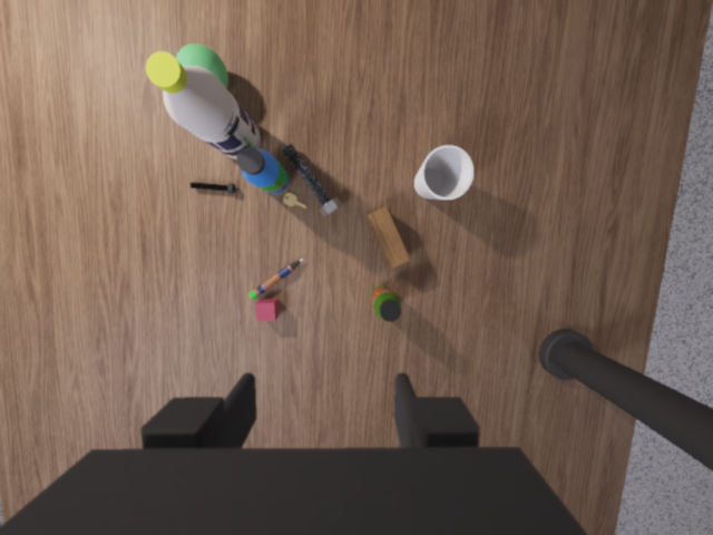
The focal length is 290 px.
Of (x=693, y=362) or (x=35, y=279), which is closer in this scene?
(x=35, y=279)

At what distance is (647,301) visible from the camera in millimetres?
528

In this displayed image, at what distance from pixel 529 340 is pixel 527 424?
6.50 inches

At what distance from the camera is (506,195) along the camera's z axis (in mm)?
490

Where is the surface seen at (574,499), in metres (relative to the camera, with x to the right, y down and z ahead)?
(0.432, 0.461, 0.572)

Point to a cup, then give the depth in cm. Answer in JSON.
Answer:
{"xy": [445, 174], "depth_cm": 46.6}

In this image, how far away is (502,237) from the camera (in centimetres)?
49.9

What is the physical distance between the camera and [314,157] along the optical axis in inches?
18.37

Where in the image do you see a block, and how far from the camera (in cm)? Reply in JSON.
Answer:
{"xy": [388, 237], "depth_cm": 44.6}

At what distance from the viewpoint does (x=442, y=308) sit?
509 millimetres

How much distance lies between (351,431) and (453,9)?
2.383 ft

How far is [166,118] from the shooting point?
1.470 ft

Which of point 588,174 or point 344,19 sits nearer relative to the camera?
point 344,19

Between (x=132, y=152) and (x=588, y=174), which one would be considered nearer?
(x=132, y=152)

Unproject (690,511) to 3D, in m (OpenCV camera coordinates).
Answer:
(1.979, 1.444, 1.711)

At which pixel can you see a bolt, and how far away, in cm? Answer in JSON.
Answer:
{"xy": [311, 181], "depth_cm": 44.7}

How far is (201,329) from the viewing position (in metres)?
0.492

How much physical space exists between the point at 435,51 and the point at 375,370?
0.537 metres

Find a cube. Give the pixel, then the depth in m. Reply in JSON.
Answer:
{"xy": [267, 310], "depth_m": 0.464}

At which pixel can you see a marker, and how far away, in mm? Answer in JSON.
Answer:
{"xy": [274, 280], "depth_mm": 474}

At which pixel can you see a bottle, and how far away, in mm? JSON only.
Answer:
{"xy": [262, 169], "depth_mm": 353}

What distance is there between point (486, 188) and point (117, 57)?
0.609 m

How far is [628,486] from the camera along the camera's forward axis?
1668mm
